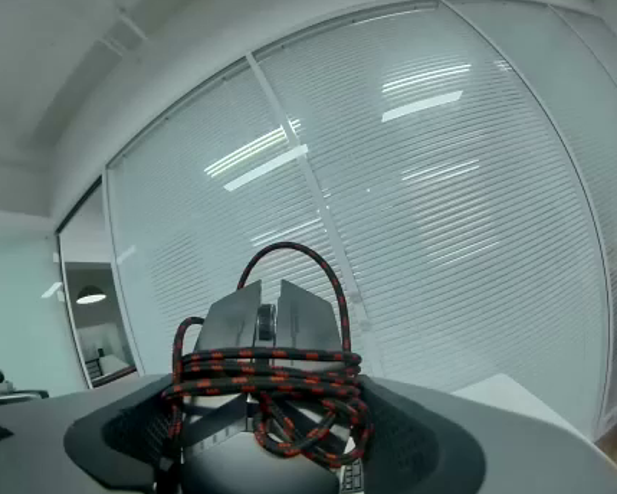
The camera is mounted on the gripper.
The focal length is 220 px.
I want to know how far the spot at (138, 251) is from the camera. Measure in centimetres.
99.9 centimetres

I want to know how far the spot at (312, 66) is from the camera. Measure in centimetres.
95.4 centimetres

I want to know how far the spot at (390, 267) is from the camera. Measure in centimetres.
80.8 centimetres

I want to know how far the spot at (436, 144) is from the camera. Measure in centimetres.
83.2 centimetres

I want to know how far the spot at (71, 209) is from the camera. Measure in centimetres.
112.2 centimetres

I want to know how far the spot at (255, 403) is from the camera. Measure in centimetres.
6.4 centimetres

